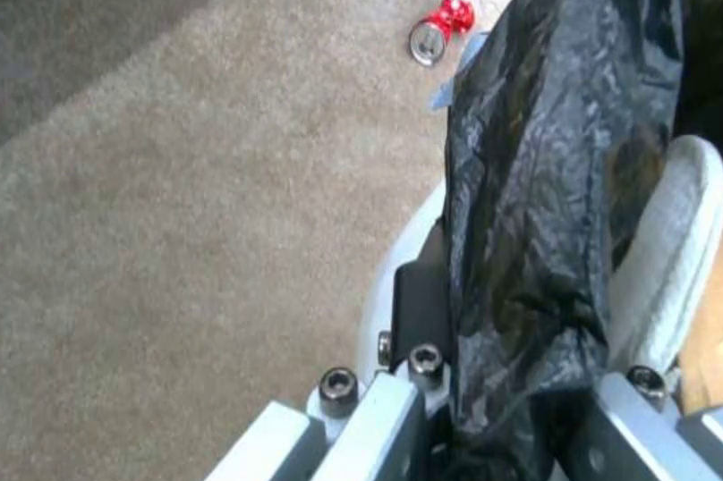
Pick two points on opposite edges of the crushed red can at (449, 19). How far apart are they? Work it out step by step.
Real size ≈ 11.5 cm
Edge pixels: (413, 56), (469, 0)
Size in pixels = sqrt((469 - 413)^2 + (56 - 0)^2) = 79 px
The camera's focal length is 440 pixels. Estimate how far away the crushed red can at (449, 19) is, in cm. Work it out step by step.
Distance = focal length * real size / size in pixels = 440 * 11.5 / 79 = 64.1 cm
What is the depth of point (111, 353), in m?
0.39
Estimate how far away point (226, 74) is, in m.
0.53
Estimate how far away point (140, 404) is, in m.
0.39
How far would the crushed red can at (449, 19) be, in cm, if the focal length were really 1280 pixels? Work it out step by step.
Distance = focal length * real size / size in pixels = 1280 * 11.5 / 79 = 186.3 cm
